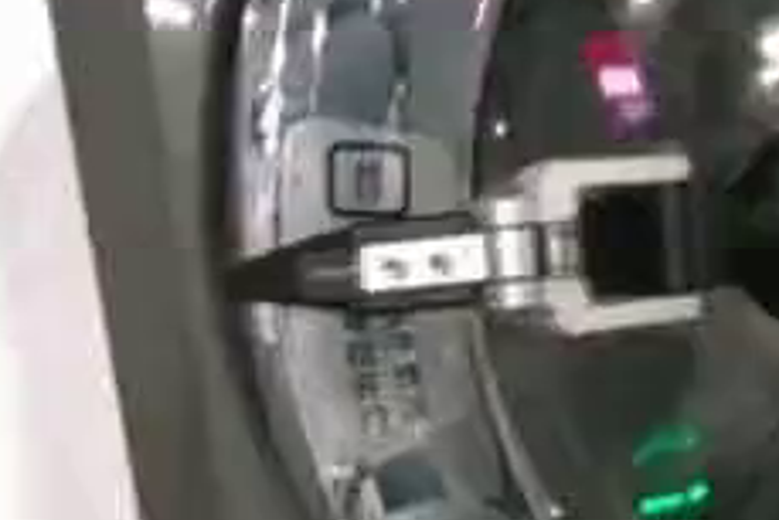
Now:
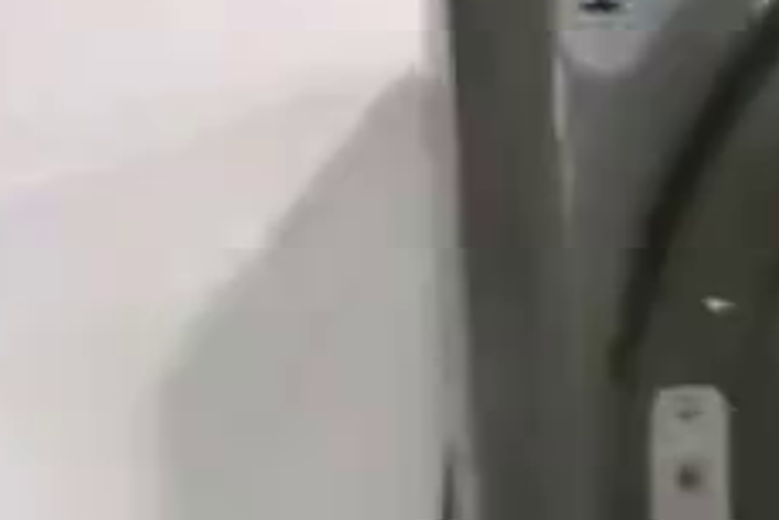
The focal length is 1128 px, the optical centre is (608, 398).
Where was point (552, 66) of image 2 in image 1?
out of view
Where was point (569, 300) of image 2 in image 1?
[181, 98]
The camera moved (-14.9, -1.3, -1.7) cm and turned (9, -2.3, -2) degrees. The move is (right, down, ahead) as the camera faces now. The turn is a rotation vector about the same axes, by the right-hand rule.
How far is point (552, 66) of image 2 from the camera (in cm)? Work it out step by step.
Match in image 1: out of view, so can't triangulate
Depth by eye ≈ 53.3 cm
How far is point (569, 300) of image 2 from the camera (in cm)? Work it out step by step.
Match in image 1: (181, 98)
Lens distortion: small
Corrected for the turn = (181, 98) rotated by (-9, 2.3, 2) degrees = (251, 271)
Parallax in x = 251 - 569 = -318 px
Pixels from centre = 251 - 608 = -357 px
Depth = (focal length * move right - pixels from centre * move ahead) / parallax = (1128 * (-14.9) - (-357) * (-1.7)) / (-318) = (-16807.2 - 606.9) / (-318) = -17414.1 / (-318) = 54.8 cm
